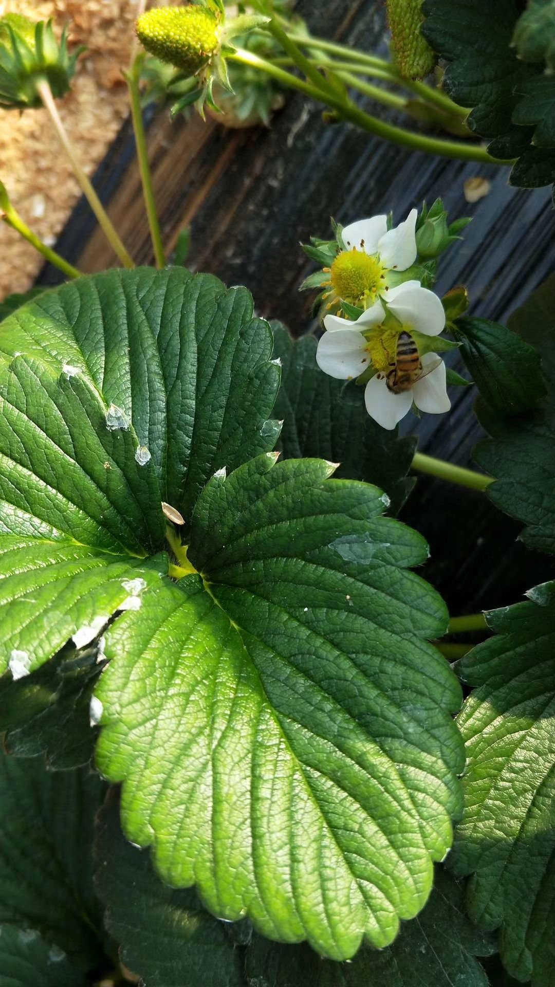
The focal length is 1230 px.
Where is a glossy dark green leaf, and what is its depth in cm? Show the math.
Location: (335, 421)
Edges: (272, 325), (406, 496)
Span in the image = sqrt((406 - 272)**2 + (496 - 325)**2) = 217 px
Real span ~ 4.9 cm
Distance from the camera = focal length * real span / span in the image = 1230 * 4.9 / 217 = 27.8 cm
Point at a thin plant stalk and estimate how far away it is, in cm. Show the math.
Location: (366, 117)
Edges: (228, 56), (509, 163)
Span in the image = sqrt((509 - 228)**2 + (163 - 56)**2) = 301 px
Real span ~ 7.0 cm
Distance from the camera = focal length * real span / span in the image = 1230 * 7.0 / 301 = 28.6 cm
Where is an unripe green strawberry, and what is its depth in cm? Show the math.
Location: (180, 36)
Edges: (136, 24), (218, 46)
Span in the image = sqrt((218 - 136)**2 + (46 - 24)**2) = 85 px
Real span ~ 1.8 cm
Distance from the camera = focal length * real span / span in the image = 1230 * 1.8 / 85 = 26.0 cm
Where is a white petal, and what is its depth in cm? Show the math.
Location: (399, 244)
Edges: (390, 267), (414, 209)
Span in the image = sqrt((414 - 390)**2 + (267 - 209)**2) = 63 px
Real span ~ 1.2 cm
Distance from the camera = focal length * real span / span in the image = 1230 * 1.2 / 63 = 23.4 cm
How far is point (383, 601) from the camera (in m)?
0.222
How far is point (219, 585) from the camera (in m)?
0.243
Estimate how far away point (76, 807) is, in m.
0.330
